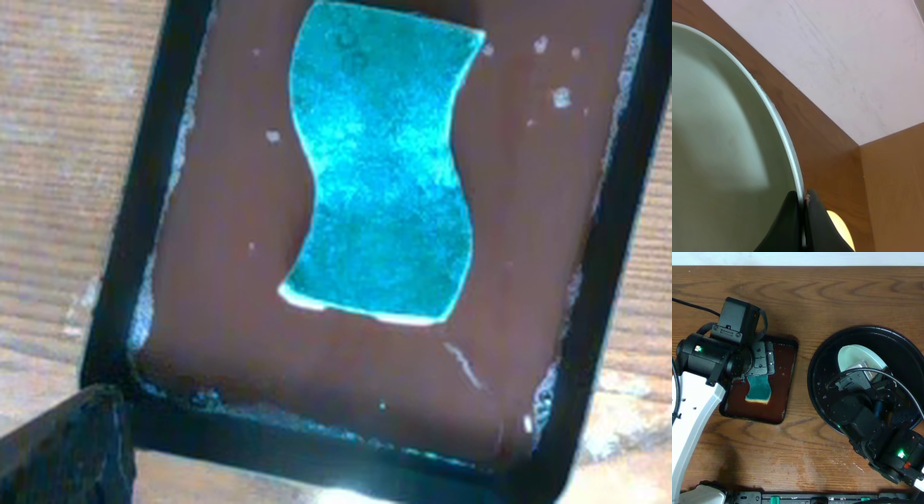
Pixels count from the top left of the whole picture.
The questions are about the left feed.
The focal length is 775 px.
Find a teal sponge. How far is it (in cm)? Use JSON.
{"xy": [373, 157], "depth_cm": 29.3}
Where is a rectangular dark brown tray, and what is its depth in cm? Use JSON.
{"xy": [580, 86], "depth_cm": 32.1}
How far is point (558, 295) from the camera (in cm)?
32.5
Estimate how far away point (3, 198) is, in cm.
31.5
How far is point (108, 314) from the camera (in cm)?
29.4
